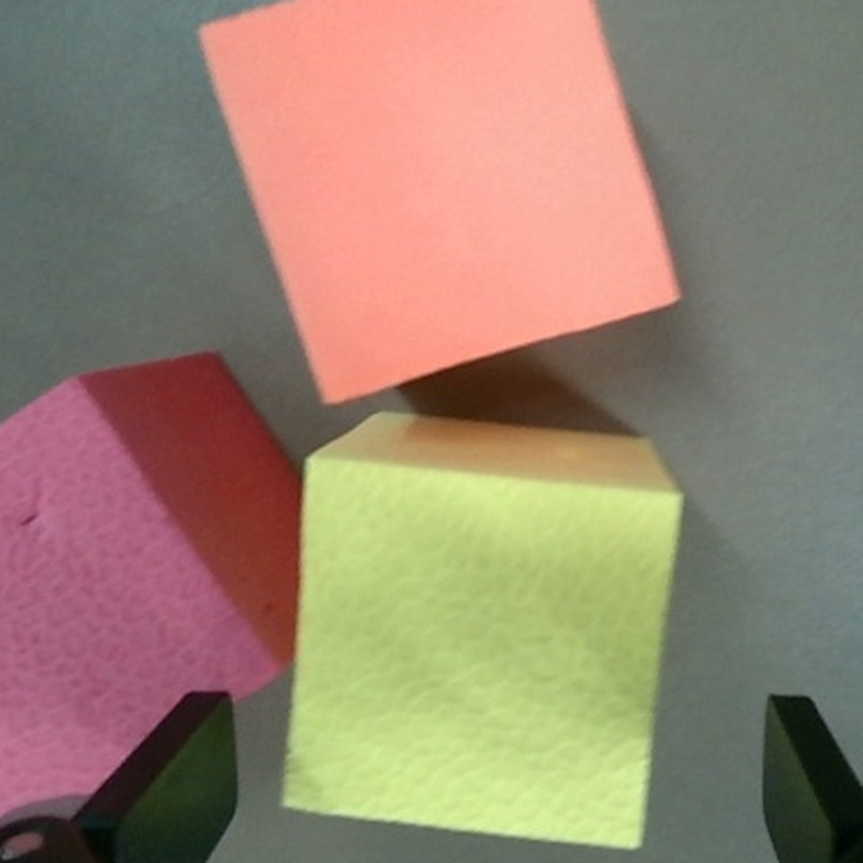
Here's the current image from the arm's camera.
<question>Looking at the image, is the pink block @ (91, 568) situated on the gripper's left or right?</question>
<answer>Left</answer>
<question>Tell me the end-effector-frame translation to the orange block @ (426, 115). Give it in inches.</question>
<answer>Left 0.4 inches, up 4.3 inches, back 0.6 inches</answer>
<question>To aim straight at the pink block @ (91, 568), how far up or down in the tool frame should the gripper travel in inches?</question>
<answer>Up 1.4 inches</answer>
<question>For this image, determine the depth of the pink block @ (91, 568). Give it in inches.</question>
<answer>5.8 inches</answer>
